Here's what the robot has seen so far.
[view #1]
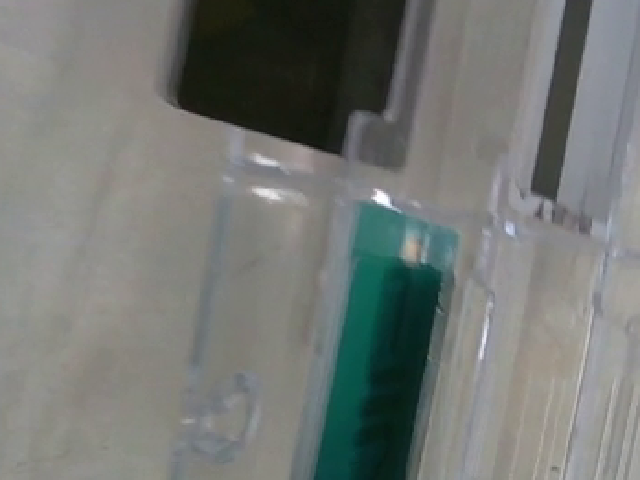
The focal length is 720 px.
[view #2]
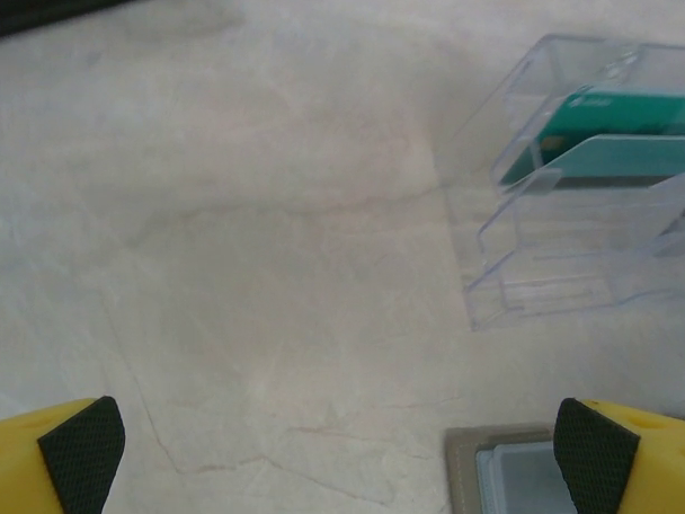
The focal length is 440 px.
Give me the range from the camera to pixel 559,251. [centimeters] 26.4 cm
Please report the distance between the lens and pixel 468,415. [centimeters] 22.1 cm
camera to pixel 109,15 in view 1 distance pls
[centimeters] 25.1 cm
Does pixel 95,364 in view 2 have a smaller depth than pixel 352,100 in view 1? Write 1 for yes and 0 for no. 0
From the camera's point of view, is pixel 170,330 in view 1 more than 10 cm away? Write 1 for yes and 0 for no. 1
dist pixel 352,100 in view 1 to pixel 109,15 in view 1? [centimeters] 15.1 cm
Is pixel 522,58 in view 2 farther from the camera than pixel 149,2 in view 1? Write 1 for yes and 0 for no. 1
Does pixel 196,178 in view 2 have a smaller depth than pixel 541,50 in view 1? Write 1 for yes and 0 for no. 0
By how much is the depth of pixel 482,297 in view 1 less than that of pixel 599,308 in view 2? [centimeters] 5.0 cm
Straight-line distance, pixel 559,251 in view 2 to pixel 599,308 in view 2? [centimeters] 4.0 cm
